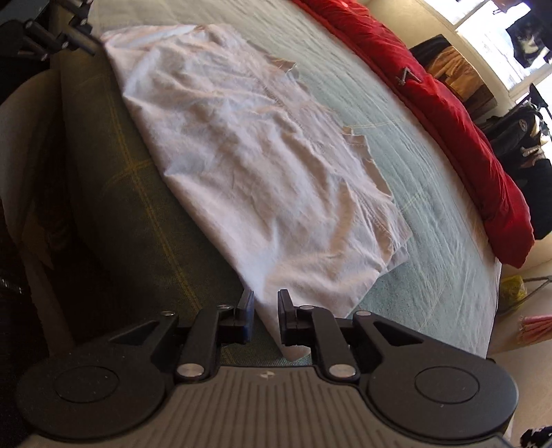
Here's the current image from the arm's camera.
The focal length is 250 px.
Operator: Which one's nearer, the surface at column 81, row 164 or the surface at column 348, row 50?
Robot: The surface at column 81, row 164
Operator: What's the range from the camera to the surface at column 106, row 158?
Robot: Roughly 0.202 m
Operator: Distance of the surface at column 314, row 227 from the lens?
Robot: Roughly 0.251 m
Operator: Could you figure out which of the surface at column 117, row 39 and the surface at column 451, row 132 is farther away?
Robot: The surface at column 451, row 132
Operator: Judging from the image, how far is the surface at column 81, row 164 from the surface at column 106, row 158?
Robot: Roughly 0.037 m
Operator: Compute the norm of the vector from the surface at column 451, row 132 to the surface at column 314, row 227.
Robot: Roughly 0.719 m
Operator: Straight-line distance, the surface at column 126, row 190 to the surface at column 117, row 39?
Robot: Roughly 0.256 m
